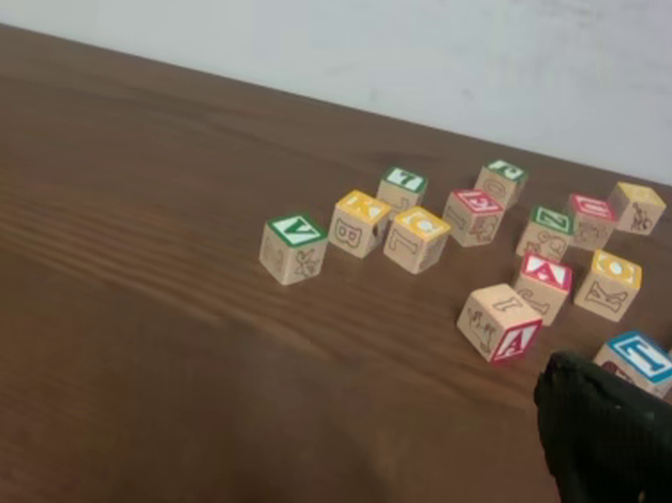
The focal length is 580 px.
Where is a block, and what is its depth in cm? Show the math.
Position in the image: (613, 281)
Endpoints: (598, 314), (622, 260)
Size in the image = sqrt((622 - 598)^2 + (314 - 260)^2) = 59 px
Physical size ≈ 3.9 cm
Depth = focal length * physical size / size in the image = 580 * 3.9 / 59 = 38.3 cm
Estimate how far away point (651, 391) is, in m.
0.30
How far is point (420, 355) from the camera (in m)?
0.33
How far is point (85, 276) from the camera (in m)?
0.35
